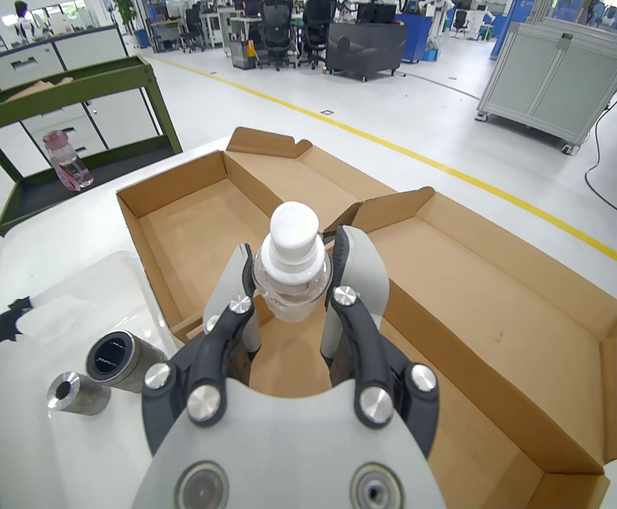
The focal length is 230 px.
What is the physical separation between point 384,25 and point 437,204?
326.4 cm

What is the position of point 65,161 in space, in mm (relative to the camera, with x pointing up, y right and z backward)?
(312, -876, -803)

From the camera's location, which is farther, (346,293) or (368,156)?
(368,156)

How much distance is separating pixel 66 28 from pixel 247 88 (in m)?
3.811

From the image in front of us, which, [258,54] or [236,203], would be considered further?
[258,54]

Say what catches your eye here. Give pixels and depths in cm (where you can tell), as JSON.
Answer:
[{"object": "green cart", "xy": [122, 78], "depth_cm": 60.5}, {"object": "sleeve", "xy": [121, 360]}]

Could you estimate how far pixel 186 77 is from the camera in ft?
11.032

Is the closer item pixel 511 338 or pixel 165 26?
pixel 511 338

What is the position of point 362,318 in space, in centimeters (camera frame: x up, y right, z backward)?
(-2.6, 2.2, -8.1)

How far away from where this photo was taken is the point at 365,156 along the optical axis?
169.9 centimetres

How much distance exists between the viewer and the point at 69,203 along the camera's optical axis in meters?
0.493

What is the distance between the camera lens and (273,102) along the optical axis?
249.0cm

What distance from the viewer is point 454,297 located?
259mm

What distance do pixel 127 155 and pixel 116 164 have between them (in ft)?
0.209

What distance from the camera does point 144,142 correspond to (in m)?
0.996

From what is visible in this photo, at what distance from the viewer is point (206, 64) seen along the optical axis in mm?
3875

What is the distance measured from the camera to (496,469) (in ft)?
0.632

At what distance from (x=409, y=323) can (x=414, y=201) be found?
21.7cm
